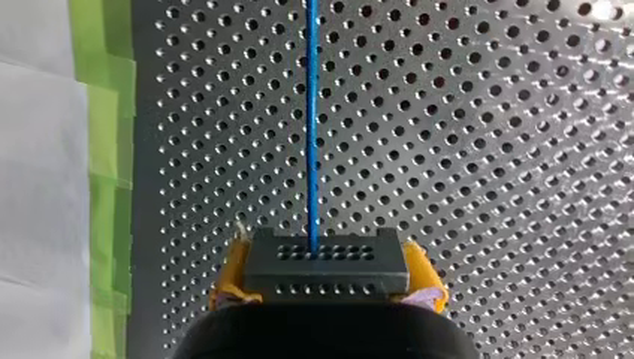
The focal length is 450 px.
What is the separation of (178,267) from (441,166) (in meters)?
0.260

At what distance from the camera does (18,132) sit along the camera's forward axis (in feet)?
1.315

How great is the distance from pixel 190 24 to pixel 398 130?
0.175 meters

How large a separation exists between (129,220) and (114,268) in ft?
0.200

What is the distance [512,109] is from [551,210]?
89mm

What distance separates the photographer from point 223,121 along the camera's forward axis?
367mm

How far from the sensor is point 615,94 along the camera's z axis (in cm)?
31.2

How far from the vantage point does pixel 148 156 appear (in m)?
0.387

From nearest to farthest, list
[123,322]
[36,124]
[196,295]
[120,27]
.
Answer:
[120,27] → [36,124] → [196,295] → [123,322]

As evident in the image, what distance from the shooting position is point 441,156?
0.348 metres

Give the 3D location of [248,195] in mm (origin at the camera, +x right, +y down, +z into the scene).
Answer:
(-60, 3, 388)

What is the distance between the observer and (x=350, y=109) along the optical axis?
344 mm

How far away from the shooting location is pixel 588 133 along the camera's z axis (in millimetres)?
325

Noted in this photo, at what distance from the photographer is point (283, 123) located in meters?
0.360

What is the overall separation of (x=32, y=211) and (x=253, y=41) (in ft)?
0.931

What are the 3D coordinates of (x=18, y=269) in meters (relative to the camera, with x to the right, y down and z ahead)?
(-0.316, 0.082, 0.475)

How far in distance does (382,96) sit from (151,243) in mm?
252

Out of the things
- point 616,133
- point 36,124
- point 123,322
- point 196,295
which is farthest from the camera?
point 123,322

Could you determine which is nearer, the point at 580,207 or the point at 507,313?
the point at 580,207

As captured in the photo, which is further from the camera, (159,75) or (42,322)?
(42,322)

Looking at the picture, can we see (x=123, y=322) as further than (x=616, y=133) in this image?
Yes

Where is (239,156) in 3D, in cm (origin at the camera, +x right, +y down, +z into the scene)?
(-6.6, -3.0, 37.4)

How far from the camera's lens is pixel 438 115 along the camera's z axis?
33.6 centimetres
